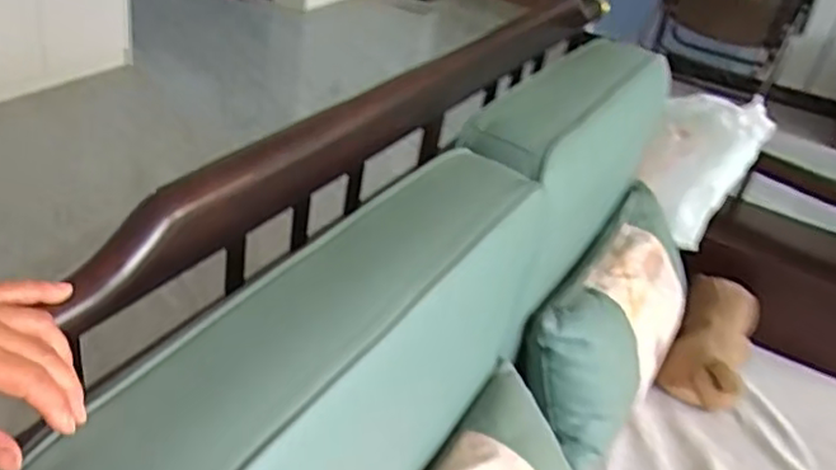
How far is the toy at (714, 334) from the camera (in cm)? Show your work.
Opposite edges: (732, 281), (689, 405)
Real size ≈ 23.7 cm
Size in the image = sqrt((732 - 689)^2 + (405 - 281)^2) = 131 px
Focal length ≈ 710 px
Depth = focal length * real size / size in the image = 710 * 23.7 / 131 = 128.5 cm
